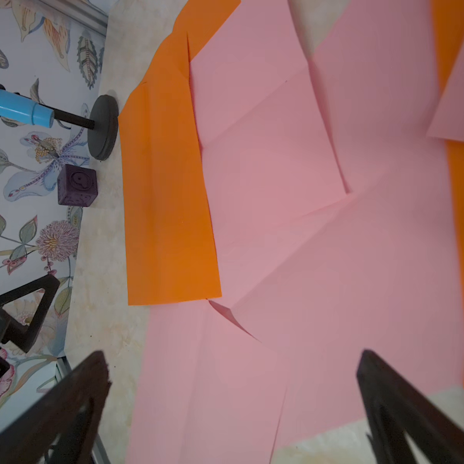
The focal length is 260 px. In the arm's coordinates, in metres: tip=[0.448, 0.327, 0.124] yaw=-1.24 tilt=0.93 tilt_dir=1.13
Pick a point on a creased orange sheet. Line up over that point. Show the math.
Creased orange sheet: at (171, 255)
Where the gripper would land: (344, 322)
Gap right in the image ≈ -0.200 m
Gap up in the image ≈ 0.041 m
Image right, in the arm's axes = (cos(yaw), sin(yaw)) = (cos(-1.24), sin(-1.24)) = (0.325, -0.946)
Image up, in the arm's axes = (-sin(yaw), cos(yaw)) = (0.946, 0.325)
Move = gap right × image right + gap up × image up = -0.200 × (0.325, -0.946) + 0.041 × (0.946, 0.325) = (-0.026, 0.203) m
New position = tip + move = (0.448, 0.327) + (-0.026, 0.203) = (0.422, 0.530) m
Length of the move = √((-0.026)² + 0.203²) = 0.205 m
Lined up before the move (within 0.02 m)? 0.205 ≥ 0.02, so no
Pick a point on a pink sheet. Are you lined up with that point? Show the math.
Pink sheet: at (213, 379)
Where the gripper would land: (344, 322)
Gap right in the image ≈ -0.130 m
Gap up in the image ≈ -0.072 m
Image right, in the arm's axes = (cos(yaw), sin(yaw)) = (cos(-1.24), sin(-1.24)) = (0.325, -0.946)
Image up, in the arm's axes = (-sin(yaw), cos(yaw)) = (0.946, 0.325)
Move = gap right × image right + gap up × image up = -0.130 × (0.325, -0.946) + (-0.072) × (0.946, 0.325) = (-0.110, 0.100) m
New position = tip + move = (0.448, 0.327) + (-0.110, 0.100) = (0.338, 0.427) m
Length of the move = √((-0.110)² + 0.100²) = 0.149 m
Lined up (within 0.02 m)? 0.149 ≥ 0.02, so no
